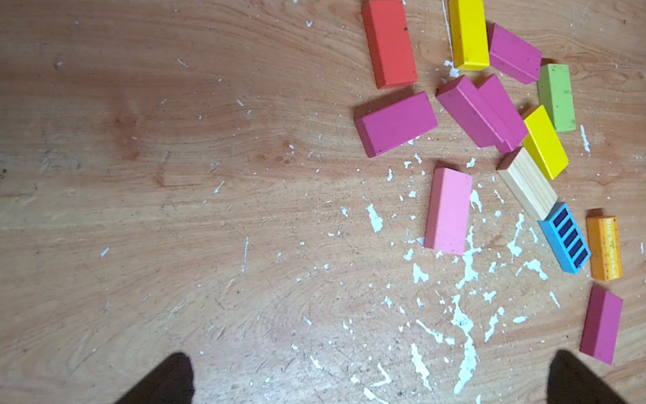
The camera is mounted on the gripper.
Question: How much further from the camera does the spot at pixel (572, 345) appear to be than the spot at pixel (589, 384)?
[A] 161 millimeters
[B] 247 millimeters
Answer: [B] 247 millimeters

Question: How much further from the camera does the spot at pixel (634, 184) appear to be than the spot at pixel (442, 70)?
[A] 73 millimeters
[B] 142 millimeters
[C] 38 millimeters
Answer: [A] 73 millimeters

Question: How much further from the camera does the spot at pixel (375, 25) appear to be than the spot at pixel (97, 213)?
[A] 34 millimeters
[B] 64 millimeters
[C] 18 millimeters
Answer: [A] 34 millimeters

Question: Compute the depth of the spot at pixel (582, 97) in camera coordinates.
[A] 333 millimeters
[B] 74 millimeters
[C] 157 millimeters
Answer: [A] 333 millimeters

Question: What is the direct line distance between the spot at pixel (442, 70) and the spot at pixel (97, 213)?
[A] 76 millimeters
[B] 42 millimeters
[C] 256 millimeters
[D] 140 millimeters
Answer: [C] 256 millimeters

Question: How far apart, point to point, are the spot at pixel (582, 97) and the spot at pixel (572, 345)?
[A] 140 millimeters
[B] 51 millimeters
[C] 84 millimeters
[D] 232 millimeters
Answer: [D] 232 millimeters

